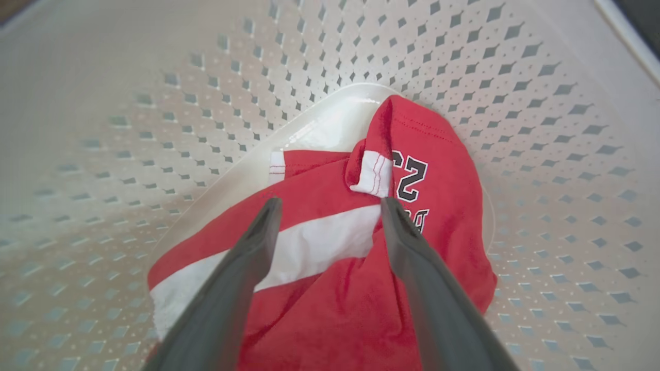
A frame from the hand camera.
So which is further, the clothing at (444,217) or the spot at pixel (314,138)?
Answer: the spot at pixel (314,138)
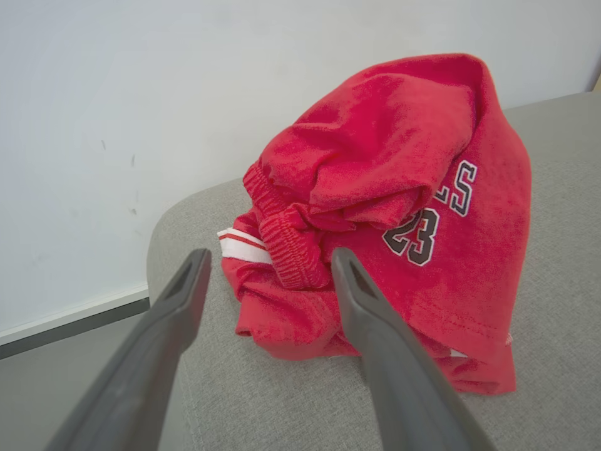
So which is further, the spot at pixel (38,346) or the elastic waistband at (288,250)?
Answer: the spot at pixel (38,346)
